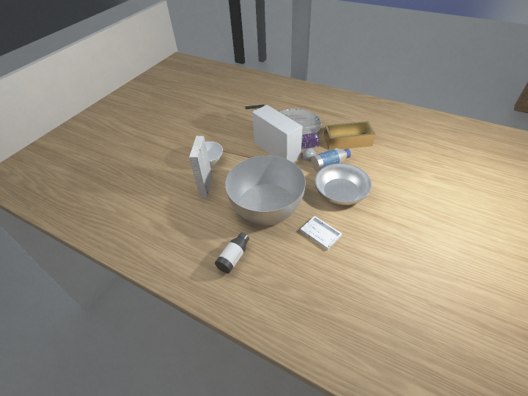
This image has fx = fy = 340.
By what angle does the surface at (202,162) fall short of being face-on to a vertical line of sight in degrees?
89

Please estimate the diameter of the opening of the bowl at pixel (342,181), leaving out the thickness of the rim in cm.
15.6

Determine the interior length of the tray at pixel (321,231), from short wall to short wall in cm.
8.6

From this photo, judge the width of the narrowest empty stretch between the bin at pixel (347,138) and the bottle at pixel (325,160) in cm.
3.9

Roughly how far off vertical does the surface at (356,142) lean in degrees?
0

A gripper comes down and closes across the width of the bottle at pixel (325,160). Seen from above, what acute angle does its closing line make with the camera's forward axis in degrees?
23

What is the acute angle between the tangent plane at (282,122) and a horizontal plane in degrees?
0

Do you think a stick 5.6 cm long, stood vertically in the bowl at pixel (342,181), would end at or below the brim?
no

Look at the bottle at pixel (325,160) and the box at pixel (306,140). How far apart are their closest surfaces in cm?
7.2

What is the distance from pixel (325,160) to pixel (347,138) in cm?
14.0

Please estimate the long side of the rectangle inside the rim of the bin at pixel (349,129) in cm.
14.0

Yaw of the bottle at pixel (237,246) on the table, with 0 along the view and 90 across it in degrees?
32

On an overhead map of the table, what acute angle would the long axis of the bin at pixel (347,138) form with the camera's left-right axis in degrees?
6

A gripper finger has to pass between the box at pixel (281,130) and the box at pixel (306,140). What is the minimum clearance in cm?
3.0

